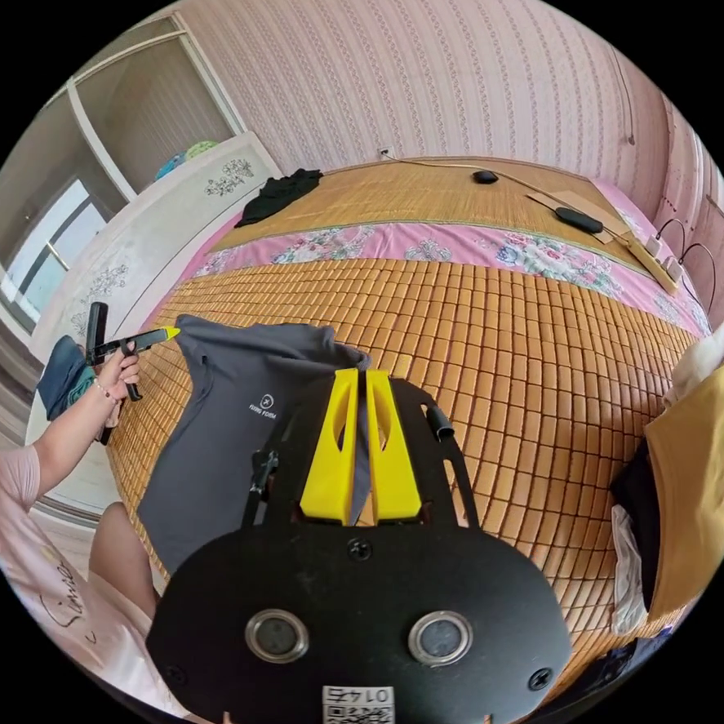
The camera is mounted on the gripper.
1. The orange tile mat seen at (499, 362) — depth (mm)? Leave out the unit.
264
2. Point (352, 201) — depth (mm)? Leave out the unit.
680
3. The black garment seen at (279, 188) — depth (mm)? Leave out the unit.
947
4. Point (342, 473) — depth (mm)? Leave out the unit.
67
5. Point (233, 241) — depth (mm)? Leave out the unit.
855
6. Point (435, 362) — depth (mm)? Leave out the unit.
291
